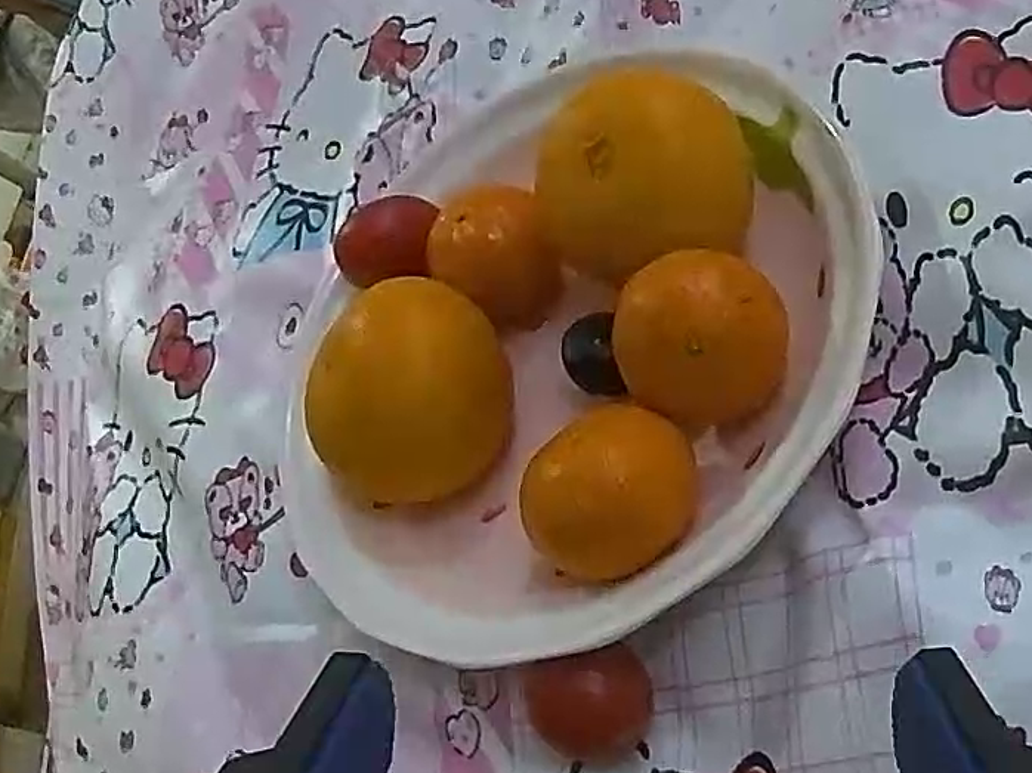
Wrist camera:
Operator: Approaching the dark grape at (x=592, y=349) to sweep it apart from the small red tomato at (x=385, y=238): come at it from the left or right, in camera terms?
Robot: left
Operator: If someone meant to list the loose red tomato at (x=587, y=701) and the small red tomato at (x=385, y=238) from left to right but mistakenly went right to left, which would they name first, the loose red tomato at (x=587, y=701) or the small red tomato at (x=385, y=238)?
Robot: the loose red tomato
